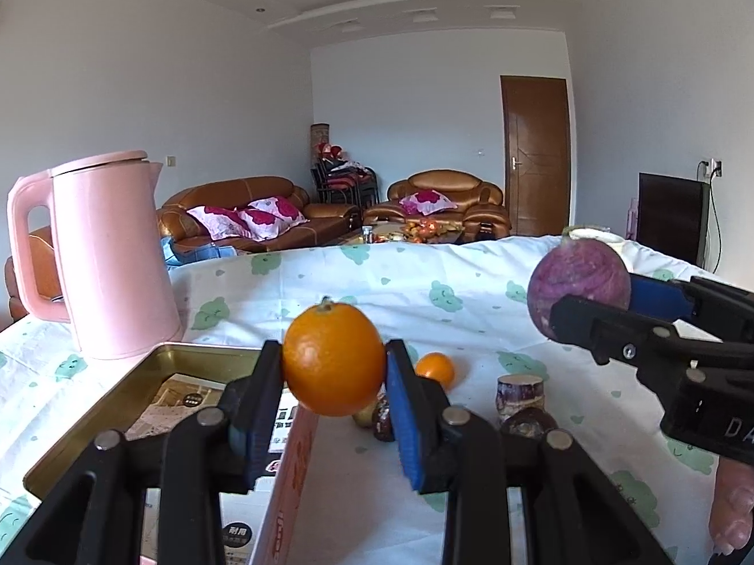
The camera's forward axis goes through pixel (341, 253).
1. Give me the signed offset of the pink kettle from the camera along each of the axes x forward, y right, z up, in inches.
(12.4, -8.8, -1.9)
